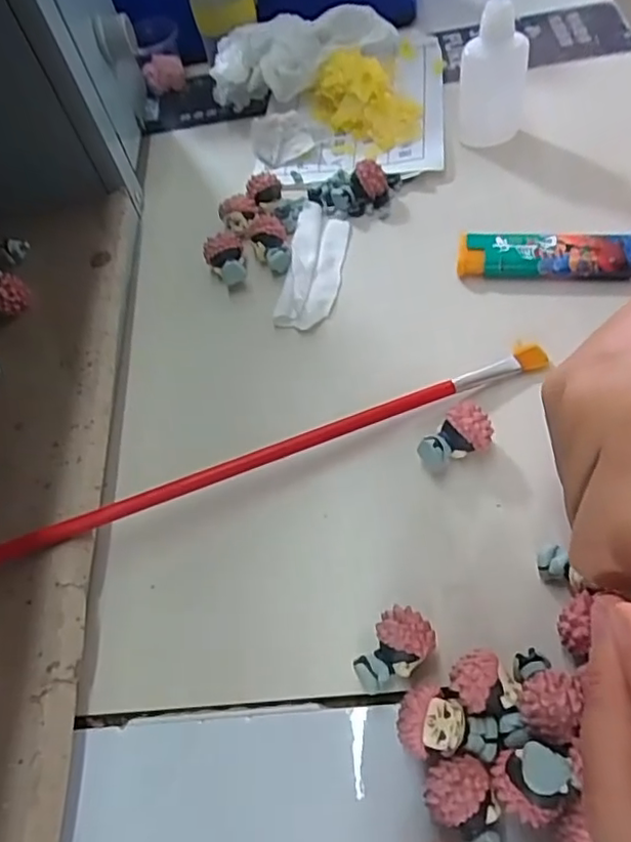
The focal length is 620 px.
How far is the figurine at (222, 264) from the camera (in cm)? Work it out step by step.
Edge pixels: (229, 230), (229, 291)
True size ≈ 3.1 cm
Apparent size = 291 - 230 = 61 px
Distance = focal length * true size / apparent size = 620 * 3.1 / 61 = 31.5 cm
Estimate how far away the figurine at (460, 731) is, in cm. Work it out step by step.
Edge pixels: (397, 726), (531, 734)
True size ≈ 4.1 cm
Apparent size = sqrt((531 - 397)^2 + (734 - 726)^2) = 134 px
Distance = focal length * true size / apparent size = 620 * 4.1 / 134 = 19.0 cm
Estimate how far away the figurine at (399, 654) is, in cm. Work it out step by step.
Edge pixels: (429, 621), (363, 689)
True size ≈ 3.1 cm
Apparent size = sqrt((429 - 363)^2 + (689 - 621)^2) = 95 px
Distance = focal length * true size / apparent size = 620 * 3.1 / 95 = 20.2 cm
